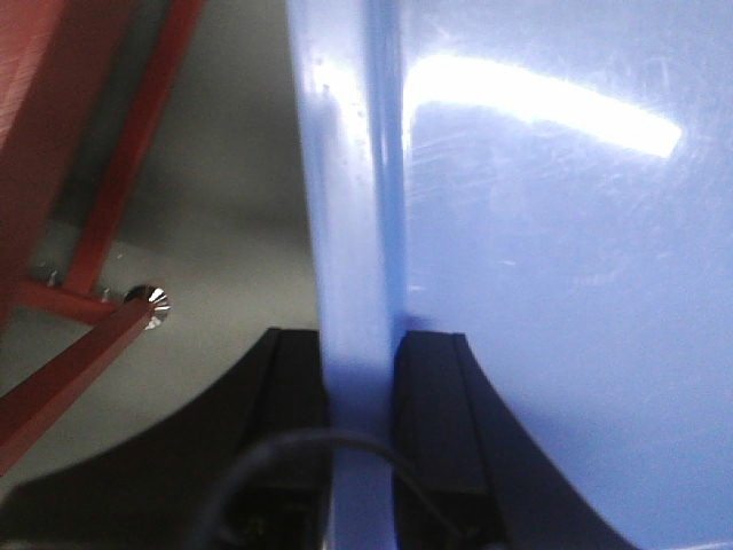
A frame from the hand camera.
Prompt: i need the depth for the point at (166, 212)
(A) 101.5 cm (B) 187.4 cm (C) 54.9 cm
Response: A

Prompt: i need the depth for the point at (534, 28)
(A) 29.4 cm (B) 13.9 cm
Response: B

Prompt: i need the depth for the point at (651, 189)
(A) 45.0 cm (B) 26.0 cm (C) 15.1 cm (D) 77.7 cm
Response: C

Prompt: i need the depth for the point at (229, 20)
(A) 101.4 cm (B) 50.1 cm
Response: A

